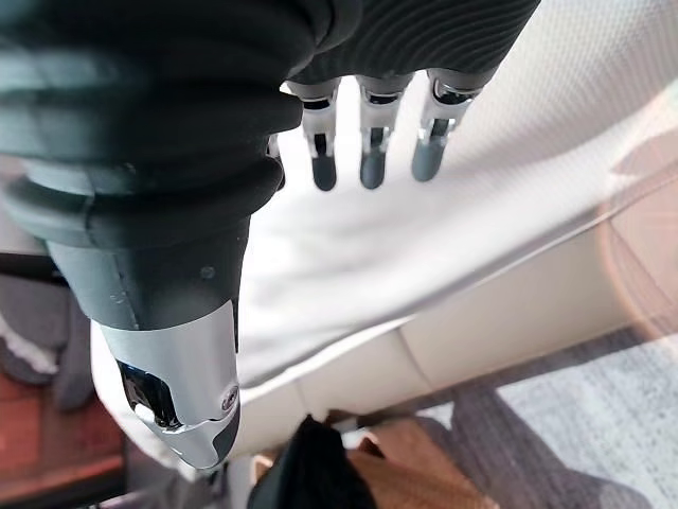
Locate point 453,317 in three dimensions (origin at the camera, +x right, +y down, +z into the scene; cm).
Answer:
(13.2, 4.9, 34.5)

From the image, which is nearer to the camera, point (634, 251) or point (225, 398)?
point (225, 398)

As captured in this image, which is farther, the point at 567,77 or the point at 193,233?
the point at 567,77

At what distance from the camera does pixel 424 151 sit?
15.5 cm

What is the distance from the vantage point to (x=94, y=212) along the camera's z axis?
0.050 metres

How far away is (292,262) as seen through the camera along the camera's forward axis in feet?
0.972

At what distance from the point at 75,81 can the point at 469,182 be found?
217mm

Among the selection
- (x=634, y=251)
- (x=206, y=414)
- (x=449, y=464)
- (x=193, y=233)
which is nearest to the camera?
(x=193, y=233)

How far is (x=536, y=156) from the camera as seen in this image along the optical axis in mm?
199

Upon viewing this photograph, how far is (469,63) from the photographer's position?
9.1 centimetres

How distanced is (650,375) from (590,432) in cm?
10.5

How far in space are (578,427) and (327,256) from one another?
439 millimetres

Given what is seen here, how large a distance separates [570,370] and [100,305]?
0.562 meters

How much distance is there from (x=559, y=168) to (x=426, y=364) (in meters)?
0.246

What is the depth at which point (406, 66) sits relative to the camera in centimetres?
8.9

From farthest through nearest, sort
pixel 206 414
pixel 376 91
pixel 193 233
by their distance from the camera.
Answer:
pixel 376 91 > pixel 206 414 > pixel 193 233

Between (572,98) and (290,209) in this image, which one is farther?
(290,209)

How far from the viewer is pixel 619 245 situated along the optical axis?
0.832 feet

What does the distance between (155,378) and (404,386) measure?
38.6cm

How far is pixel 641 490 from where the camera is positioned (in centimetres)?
40.7

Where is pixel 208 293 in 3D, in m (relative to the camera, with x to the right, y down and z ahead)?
(-0.023, 0.005, 0.066)

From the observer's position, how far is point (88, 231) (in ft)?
0.167

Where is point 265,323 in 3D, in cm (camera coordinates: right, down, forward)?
(-6.3, 5.9, 36.2)
